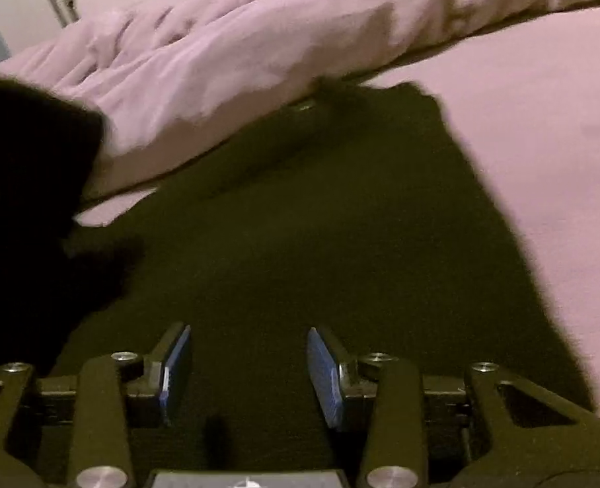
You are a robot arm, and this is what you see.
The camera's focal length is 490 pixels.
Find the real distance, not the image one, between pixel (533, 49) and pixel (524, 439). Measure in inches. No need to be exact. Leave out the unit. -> 17
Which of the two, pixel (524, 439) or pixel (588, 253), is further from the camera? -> pixel (588, 253)
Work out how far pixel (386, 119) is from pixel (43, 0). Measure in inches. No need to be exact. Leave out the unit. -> 93
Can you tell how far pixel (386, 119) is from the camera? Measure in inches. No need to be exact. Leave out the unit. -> 10
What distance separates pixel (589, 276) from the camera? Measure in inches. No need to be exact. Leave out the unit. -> 8
